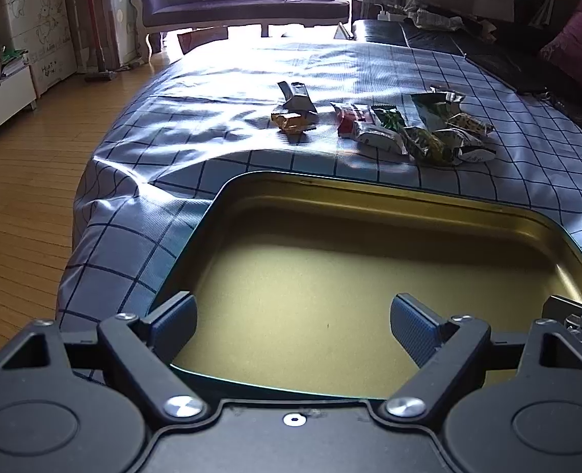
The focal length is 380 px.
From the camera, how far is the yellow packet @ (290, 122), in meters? 0.399 meters
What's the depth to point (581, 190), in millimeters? 348 millimeters
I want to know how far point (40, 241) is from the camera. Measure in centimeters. 114.4 centimeters
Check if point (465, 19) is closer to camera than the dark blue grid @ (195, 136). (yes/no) no
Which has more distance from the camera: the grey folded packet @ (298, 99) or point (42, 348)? the grey folded packet @ (298, 99)
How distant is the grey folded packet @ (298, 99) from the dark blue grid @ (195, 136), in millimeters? 131 millimeters
